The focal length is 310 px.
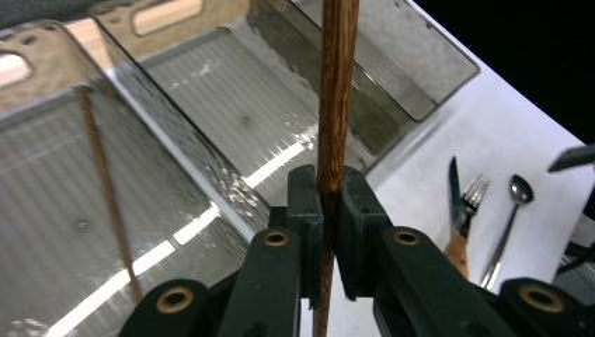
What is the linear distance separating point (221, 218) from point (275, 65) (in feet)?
0.675

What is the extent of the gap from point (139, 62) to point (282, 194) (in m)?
0.215

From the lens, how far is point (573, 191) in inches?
16.81

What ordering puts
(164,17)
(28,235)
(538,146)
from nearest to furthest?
(28,235), (164,17), (538,146)

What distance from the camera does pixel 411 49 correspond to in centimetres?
41.7

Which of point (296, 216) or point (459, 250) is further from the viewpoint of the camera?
point (459, 250)

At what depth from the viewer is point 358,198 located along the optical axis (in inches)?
3.23

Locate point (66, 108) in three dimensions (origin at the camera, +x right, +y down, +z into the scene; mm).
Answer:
(-222, -58, 290)

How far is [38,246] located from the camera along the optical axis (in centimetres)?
23.6

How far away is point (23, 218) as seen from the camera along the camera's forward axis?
0.242 meters

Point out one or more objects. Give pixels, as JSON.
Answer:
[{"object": "chopstick", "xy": [336, 106]}]

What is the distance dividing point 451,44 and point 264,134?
25.9cm

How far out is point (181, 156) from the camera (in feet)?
0.975

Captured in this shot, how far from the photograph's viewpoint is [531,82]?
0.642 metres

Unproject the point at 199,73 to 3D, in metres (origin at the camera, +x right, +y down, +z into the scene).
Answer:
(-0.112, -0.109, 0.349)

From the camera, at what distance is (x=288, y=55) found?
36.8 cm

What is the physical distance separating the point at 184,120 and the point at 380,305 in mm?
208

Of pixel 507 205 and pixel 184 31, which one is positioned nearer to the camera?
pixel 184 31
